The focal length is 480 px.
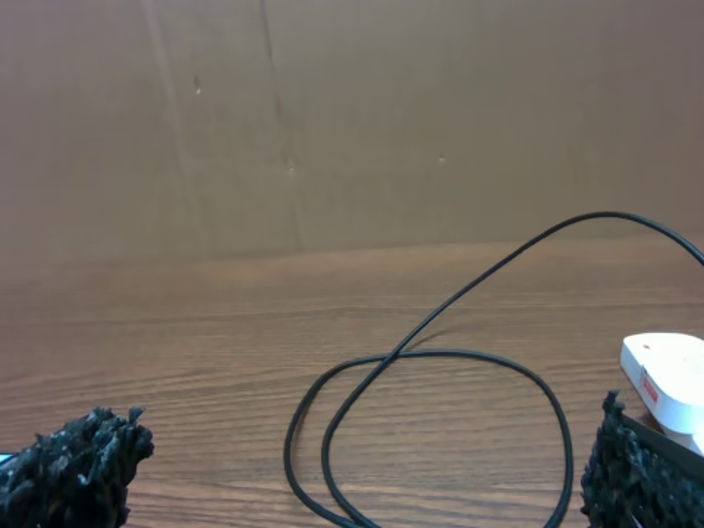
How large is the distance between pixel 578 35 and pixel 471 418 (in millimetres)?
428

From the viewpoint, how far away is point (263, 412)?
0.380 m

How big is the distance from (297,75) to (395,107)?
0.406 feet

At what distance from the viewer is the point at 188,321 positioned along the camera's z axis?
524 mm

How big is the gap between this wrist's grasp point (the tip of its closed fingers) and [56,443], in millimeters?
53

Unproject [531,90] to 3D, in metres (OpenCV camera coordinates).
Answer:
(0.207, -0.200, 0.538)

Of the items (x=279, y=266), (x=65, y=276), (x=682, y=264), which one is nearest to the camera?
(x=682, y=264)

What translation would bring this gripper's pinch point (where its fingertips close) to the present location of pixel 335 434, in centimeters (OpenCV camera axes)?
(-1.5, 9.0, 25.3)

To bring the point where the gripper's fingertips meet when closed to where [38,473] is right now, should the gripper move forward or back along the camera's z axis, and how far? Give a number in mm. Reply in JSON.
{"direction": "back", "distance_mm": 25}

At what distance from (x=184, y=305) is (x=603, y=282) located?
468 millimetres

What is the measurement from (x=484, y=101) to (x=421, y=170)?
0.359ft

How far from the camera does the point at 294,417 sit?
1.177ft

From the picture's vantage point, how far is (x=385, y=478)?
1.011 feet

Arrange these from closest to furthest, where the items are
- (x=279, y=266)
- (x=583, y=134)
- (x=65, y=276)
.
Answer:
(x=583, y=134) < (x=279, y=266) < (x=65, y=276)

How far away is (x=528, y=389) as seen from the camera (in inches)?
14.37

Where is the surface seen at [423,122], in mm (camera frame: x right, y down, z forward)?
(86, -171, 571)

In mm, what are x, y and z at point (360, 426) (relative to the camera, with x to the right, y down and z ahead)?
(6, 120, 352)

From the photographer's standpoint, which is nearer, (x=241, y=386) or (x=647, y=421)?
(x=647, y=421)

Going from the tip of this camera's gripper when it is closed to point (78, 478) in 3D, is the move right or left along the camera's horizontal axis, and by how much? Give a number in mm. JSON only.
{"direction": "left", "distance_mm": 47}

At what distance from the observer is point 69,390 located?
1.429 feet

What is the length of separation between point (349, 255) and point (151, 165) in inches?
11.48

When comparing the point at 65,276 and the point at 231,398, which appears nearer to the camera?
the point at 231,398

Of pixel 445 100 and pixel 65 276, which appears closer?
pixel 445 100

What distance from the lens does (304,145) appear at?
0.604 m

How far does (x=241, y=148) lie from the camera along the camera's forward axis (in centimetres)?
61.7

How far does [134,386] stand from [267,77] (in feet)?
1.236

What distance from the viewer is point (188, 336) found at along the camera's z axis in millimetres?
499
